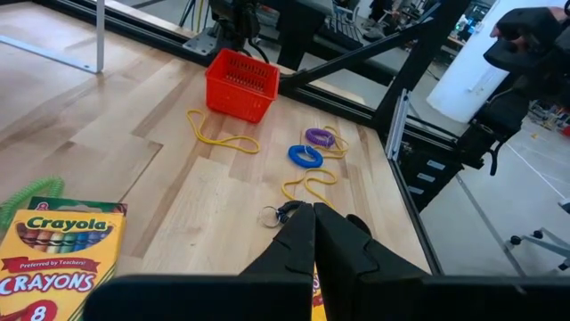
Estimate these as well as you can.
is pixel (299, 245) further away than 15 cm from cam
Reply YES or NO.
NO.
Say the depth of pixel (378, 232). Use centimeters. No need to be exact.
38 cm.
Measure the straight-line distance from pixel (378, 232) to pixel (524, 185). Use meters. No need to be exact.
3.67 m.
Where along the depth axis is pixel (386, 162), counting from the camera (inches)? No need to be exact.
21 in.
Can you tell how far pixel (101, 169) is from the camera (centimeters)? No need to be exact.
30 cm.
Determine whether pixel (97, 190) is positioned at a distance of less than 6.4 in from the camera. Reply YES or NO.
NO.
